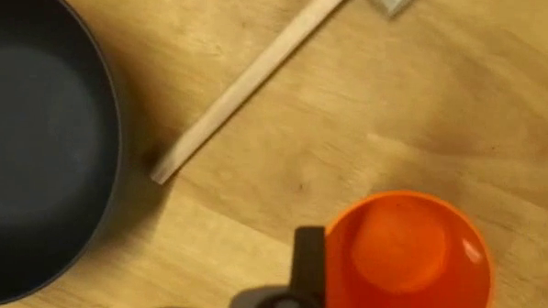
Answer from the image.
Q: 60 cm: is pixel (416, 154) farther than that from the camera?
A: No
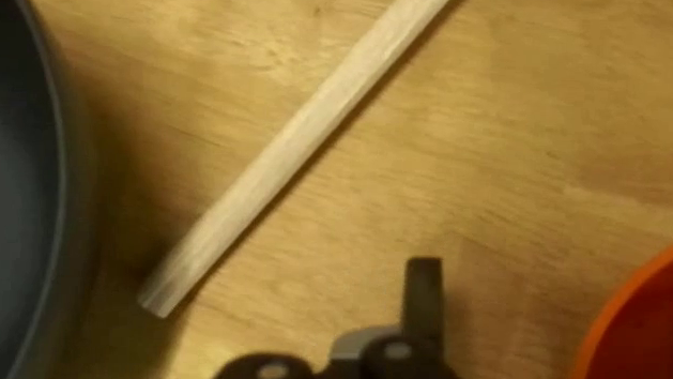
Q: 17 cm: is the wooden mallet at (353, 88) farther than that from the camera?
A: Yes
